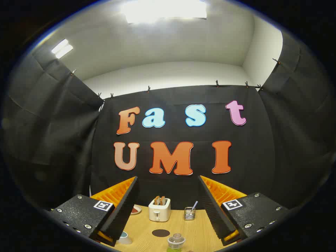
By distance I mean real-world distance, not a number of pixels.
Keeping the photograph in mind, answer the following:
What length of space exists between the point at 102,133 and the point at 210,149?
115.4cm

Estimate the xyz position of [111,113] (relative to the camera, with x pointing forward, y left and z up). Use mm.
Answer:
(1292, 692, 186)

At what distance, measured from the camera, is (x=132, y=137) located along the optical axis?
1.05 meters

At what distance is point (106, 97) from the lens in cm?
157.1

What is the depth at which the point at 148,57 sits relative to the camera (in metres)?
2.13

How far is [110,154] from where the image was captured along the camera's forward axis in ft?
3.36

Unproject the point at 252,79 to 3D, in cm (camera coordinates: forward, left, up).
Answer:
(175.7, -178.3, 116.3)

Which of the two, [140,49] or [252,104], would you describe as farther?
[140,49]

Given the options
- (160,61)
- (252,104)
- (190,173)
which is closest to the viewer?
(190,173)

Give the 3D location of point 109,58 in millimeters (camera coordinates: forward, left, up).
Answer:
(1979, 1378, 1852)

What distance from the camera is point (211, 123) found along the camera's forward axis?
3.014 ft

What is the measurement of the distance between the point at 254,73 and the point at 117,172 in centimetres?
296.1

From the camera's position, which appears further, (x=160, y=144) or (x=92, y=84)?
(x=92, y=84)

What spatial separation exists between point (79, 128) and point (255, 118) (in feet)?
5.87

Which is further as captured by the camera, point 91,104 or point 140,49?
point 140,49

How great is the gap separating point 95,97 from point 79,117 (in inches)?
17.46

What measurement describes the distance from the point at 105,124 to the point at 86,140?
312mm

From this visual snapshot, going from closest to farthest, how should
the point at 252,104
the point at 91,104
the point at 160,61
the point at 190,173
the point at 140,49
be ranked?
the point at 190,173
the point at 252,104
the point at 91,104
the point at 140,49
the point at 160,61

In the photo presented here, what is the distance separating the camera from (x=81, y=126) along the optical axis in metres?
1.02

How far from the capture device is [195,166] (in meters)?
0.79

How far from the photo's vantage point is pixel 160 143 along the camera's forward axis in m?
0.93

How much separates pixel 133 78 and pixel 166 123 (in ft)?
5.76

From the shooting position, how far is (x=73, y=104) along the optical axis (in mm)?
930
